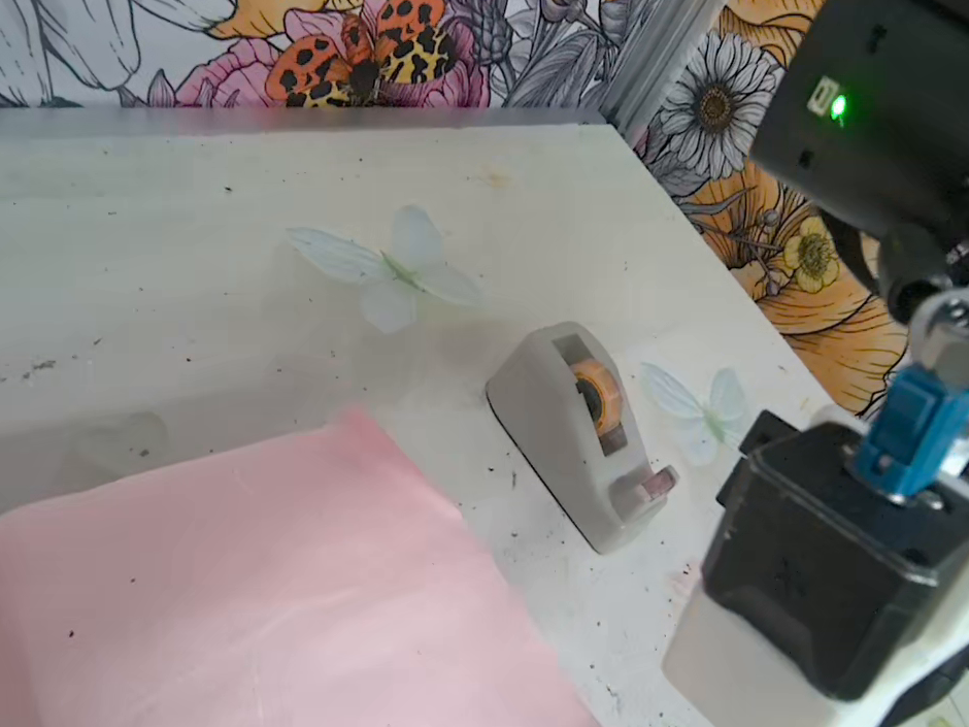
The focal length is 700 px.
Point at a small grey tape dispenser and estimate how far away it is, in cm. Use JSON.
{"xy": [592, 437], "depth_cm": 38.1}
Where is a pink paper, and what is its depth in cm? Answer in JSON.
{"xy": [288, 674], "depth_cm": 20.1}
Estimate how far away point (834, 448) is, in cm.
11.4
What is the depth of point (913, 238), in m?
0.163
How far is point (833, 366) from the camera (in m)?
0.689
